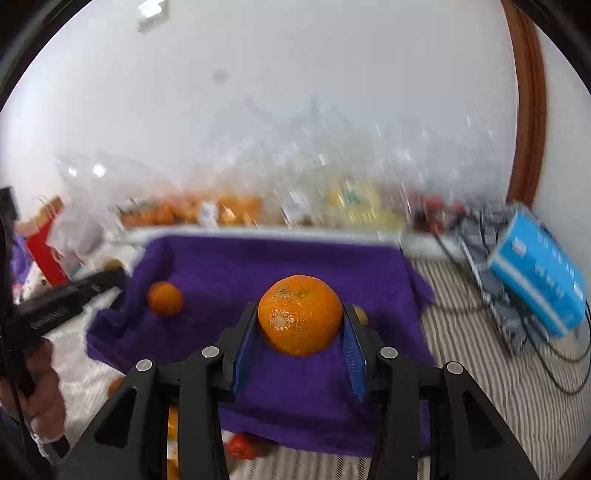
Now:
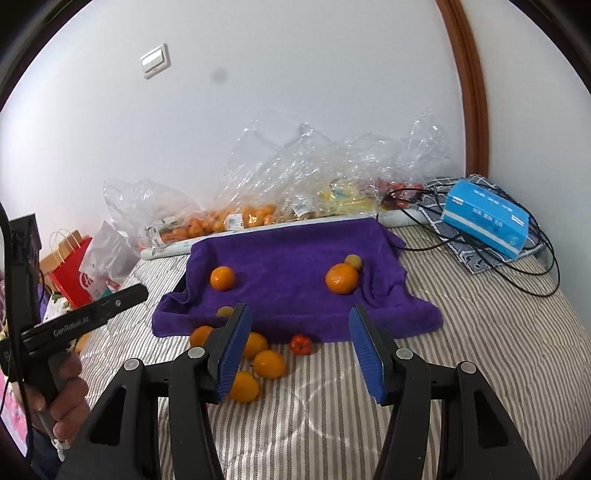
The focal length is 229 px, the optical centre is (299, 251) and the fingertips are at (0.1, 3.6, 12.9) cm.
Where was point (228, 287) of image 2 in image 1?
[171, 314]
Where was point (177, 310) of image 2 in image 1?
[109, 333]
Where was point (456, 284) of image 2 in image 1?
[490, 374]
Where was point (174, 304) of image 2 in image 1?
[105, 325]
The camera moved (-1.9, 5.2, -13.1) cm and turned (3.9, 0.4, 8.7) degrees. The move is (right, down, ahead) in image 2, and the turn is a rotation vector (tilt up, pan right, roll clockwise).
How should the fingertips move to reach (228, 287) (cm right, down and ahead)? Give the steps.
Same point in image 1: (171, 314)
Lens distortion: too large to triangulate
Estimated depth ≈ 34.2 cm
Right of the camera ≈ -11.2 cm
Down from the camera ≈ 5.7 cm
Offset = (right, down, depth) − fingertips = (-11.2, 5.7, 34.2) − (0.1, 3.6, 12.9) = (-11.3, 2.1, 21.3) cm
Would closing now pinch that exact spot? no
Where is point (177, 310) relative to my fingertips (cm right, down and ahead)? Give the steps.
Same point in image 1: (109, 333)
Lens distortion: too large to triangulate
Estimated depth ≈ 30.7 cm
Right of the camera ≈ -18.9 cm
Down from the camera ≈ 9.1 cm
Offset = (right, down, depth) − fingertips = (-18.9, 9.1, 30.7) − (0.1, 3.6, 12.9) = (-19.0, 5.5, 17.8) cm
Would closing now pinch that exact spot? no
